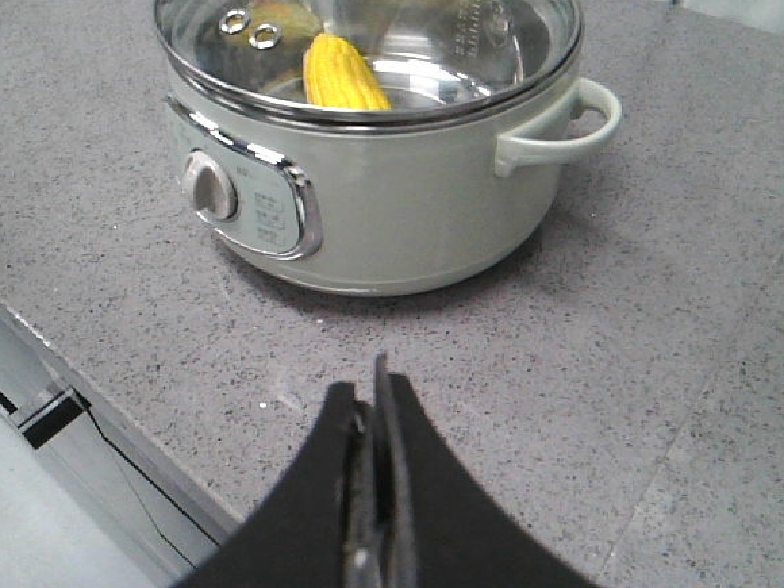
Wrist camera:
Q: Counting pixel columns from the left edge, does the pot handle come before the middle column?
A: no
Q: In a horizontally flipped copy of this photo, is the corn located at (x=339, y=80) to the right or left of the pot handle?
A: right
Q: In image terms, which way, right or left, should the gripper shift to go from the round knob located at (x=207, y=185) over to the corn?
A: right
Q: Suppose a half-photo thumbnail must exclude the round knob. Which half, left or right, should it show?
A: right
